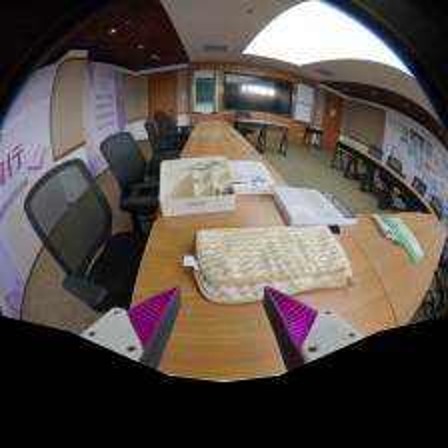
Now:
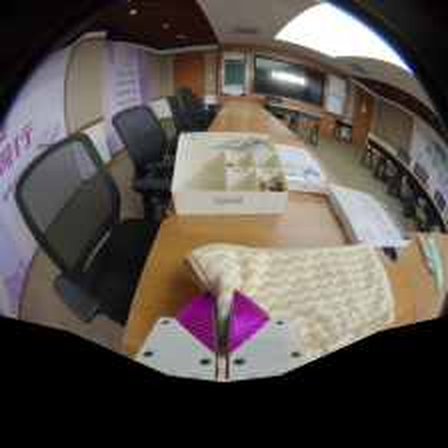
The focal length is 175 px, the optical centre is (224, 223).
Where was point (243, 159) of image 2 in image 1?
[204, 175]
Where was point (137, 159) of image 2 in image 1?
[122, 180]
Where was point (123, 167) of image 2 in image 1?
[106, 189]
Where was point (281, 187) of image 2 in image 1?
[231, 191]
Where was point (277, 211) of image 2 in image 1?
[230, 208]
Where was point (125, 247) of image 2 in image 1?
[119, 254]
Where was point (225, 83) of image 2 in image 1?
[196, 101]
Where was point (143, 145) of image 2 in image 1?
[126, 168]
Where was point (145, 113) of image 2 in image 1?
[127, 138]
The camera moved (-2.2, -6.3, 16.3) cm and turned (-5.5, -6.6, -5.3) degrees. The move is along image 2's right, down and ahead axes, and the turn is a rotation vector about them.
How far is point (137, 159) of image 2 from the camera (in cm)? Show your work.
Match in image 1: (122, 180)
Lens distortion: too large to triangulate
Depth ≈ 89.0 cm
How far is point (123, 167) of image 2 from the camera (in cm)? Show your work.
Match in image 1: (106, 189)
Lens distortion: too large to triangulate
Depth ≈ 228.2 cm
